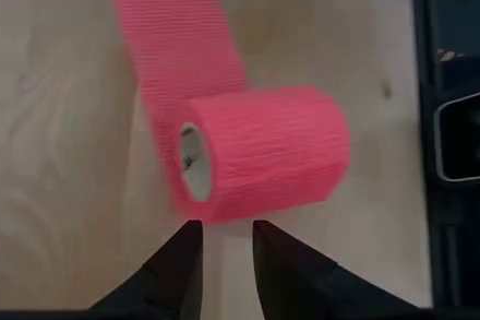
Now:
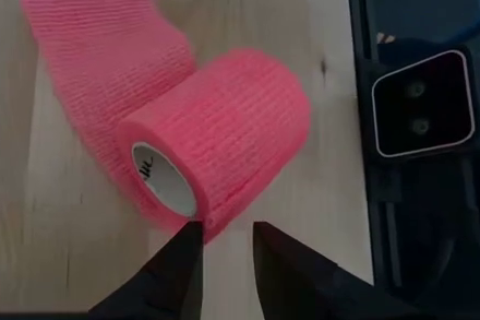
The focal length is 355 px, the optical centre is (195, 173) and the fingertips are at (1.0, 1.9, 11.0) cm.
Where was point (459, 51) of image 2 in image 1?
out of view
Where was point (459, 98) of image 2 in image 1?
out of view
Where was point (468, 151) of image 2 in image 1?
out of view
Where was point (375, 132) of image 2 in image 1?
[438, 156]
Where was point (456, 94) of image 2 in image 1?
out of view
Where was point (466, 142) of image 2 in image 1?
out of view
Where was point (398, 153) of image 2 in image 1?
[463, 178]
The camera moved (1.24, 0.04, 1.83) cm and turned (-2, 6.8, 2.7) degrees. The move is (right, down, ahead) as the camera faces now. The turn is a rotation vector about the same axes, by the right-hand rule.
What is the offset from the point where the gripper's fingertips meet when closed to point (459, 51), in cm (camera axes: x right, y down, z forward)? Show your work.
Same point in image 1: out of view, so can't triangulate
Depth by eye ~ 14.8 cm
Right of the camera ~ 11.2 cm
Down from the camera ~ -5.1 cm
From the fingertips = (right, down, depth) - fingertips = (11.2, -5.1, 14.8) - (1.0, 1.9, 11.0) = (10.2, -7.0, 3.8) cm
Between the fingers? no
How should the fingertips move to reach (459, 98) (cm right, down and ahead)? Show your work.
Same point in image 1: out of view, so can't triangulate
Depth by eye ~ 14.7 cm
Right of the camera ~ 11.1 cm
Down from the camera ~ -3.1 cm
From the fingertips = (right, down, depth) - fingertips = (11.1, -3.1, 14.7) - (1.0, 1.9, 11.0) = (10.1, -5.0, 3.7) cm
Between the fingers? no
